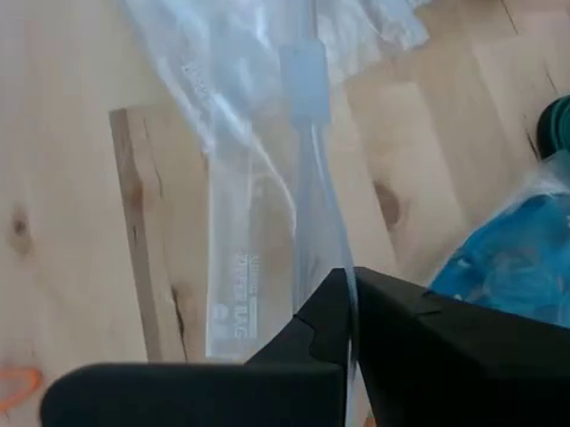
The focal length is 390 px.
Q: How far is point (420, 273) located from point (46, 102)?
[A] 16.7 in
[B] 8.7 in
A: [B] 8.7 in
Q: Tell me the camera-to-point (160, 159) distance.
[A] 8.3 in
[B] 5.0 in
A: [A] 8.3 in
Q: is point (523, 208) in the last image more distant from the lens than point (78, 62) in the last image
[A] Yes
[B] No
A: [B] No
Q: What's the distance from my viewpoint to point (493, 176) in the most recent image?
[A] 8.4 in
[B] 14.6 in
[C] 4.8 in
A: [A] 8.4 in
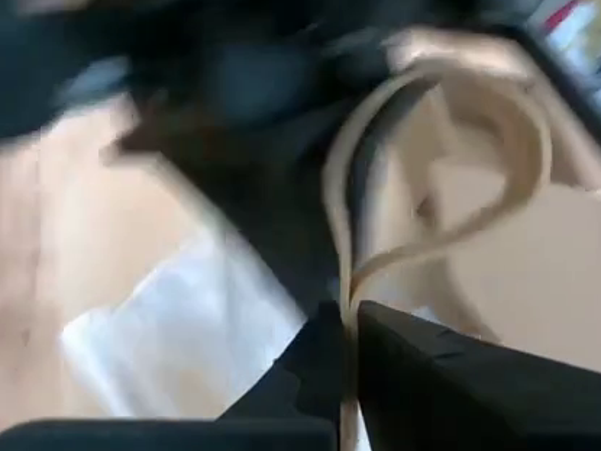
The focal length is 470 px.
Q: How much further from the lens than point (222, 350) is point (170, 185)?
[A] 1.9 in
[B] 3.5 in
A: [A] 1.9 in
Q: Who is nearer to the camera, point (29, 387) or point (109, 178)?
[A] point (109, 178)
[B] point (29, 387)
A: [B] point (29, 387)
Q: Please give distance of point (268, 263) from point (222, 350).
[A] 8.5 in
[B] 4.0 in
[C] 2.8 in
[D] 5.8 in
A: [B] 4.0 in
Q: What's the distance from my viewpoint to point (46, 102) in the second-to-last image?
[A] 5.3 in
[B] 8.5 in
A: [B] 8.5 in
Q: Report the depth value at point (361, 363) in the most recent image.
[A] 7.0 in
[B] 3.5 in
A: [B] 3.5 in
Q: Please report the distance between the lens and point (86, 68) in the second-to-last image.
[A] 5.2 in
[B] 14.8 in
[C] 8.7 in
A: [C] 8.7 in
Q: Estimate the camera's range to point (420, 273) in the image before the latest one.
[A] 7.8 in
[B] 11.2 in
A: [A] 7.8 in
